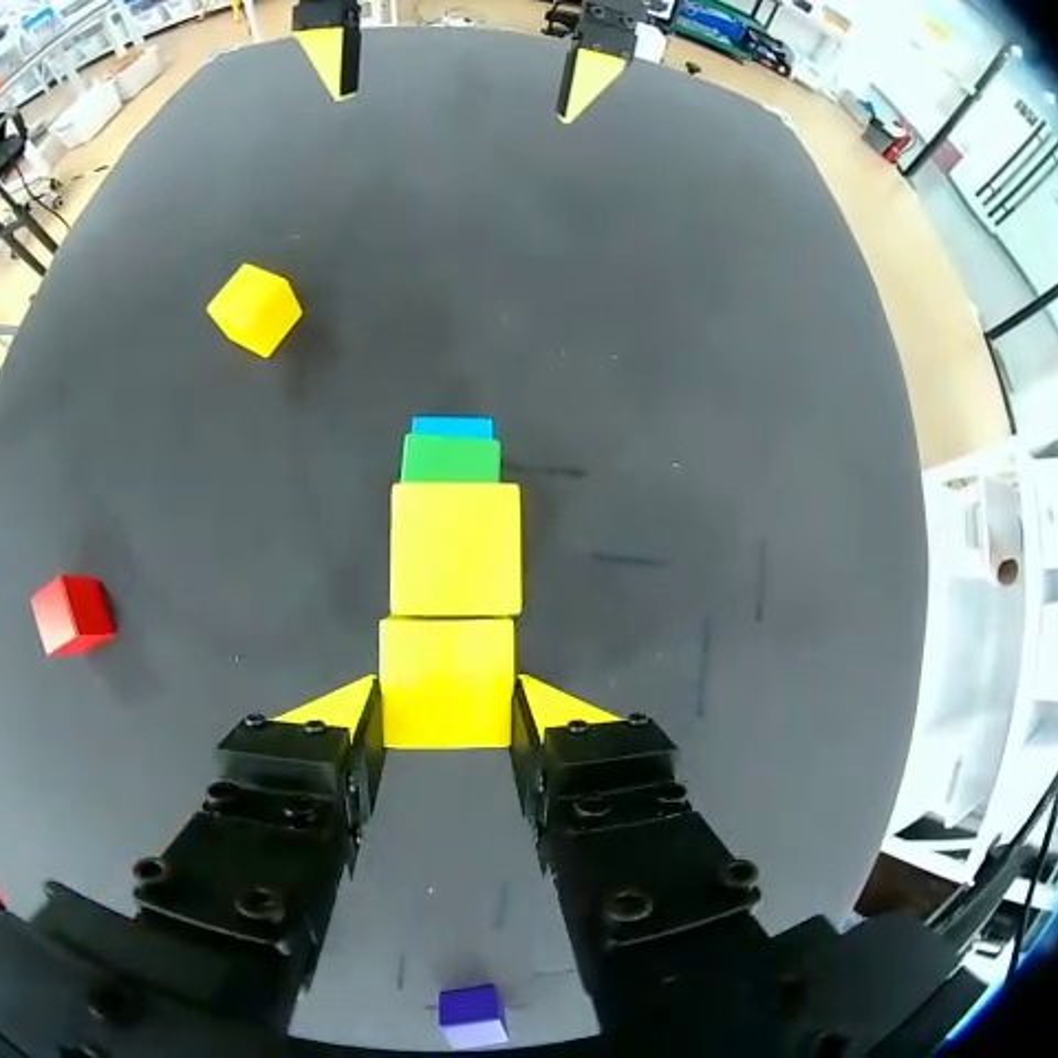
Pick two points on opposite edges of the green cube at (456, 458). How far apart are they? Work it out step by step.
Actual span: about 2.8 cm
Edge pixels: (404, 458), (499, 458)
Span in pixels = 499 - 404 = 95 px
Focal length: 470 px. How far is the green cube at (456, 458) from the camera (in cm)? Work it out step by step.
Depth = focal length * actual span / span in pixels = 470 * 2.8 / 95 = 13.9 cm
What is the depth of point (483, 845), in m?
0.168
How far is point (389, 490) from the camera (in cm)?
19.6
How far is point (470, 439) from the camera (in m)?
0.139
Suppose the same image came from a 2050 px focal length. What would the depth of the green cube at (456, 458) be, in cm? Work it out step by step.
Depth = focal length * actual span / span in pixels = 2050 * 2.8 / 95 = 60.4 cm
